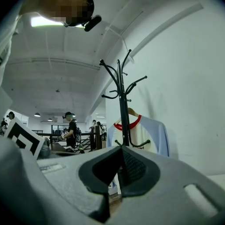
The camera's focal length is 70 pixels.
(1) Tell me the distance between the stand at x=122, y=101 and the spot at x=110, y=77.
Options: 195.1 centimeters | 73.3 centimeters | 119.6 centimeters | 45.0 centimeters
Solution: 119.6 centimeters
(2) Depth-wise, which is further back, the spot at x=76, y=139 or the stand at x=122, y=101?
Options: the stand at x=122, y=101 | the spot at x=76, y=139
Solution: the spot at x=76, y=139
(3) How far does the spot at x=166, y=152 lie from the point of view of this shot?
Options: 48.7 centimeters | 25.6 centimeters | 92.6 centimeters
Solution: 25.6 centimeters
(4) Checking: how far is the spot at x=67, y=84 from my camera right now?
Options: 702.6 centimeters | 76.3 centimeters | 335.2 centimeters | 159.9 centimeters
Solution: 335.2 centimeters
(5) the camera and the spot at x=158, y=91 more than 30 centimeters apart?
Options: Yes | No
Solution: Yes
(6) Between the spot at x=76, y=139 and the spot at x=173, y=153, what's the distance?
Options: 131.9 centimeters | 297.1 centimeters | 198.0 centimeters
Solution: 198.0 centimeters
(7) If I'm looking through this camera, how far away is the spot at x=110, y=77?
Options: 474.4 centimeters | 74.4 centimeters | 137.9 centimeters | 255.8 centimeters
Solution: 137.9 centimeters
